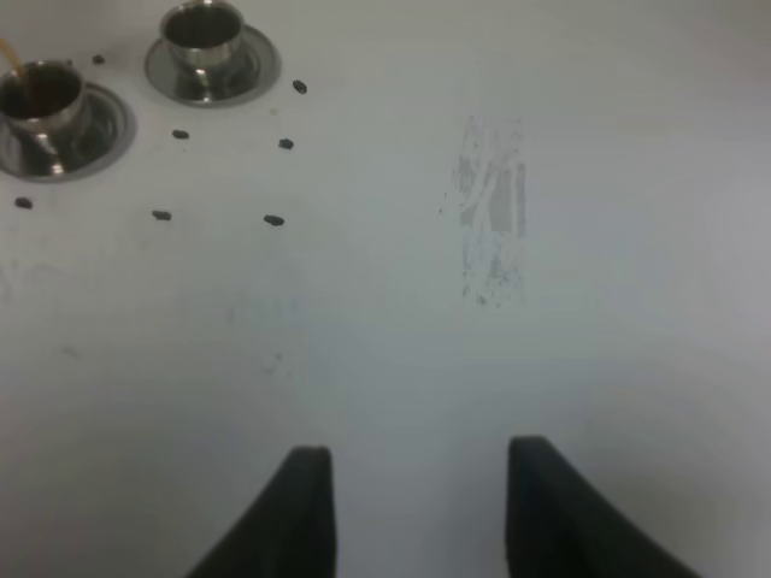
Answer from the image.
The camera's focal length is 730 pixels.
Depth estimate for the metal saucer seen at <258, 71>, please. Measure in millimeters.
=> Roughly 541 millimeters from the viewpoint.
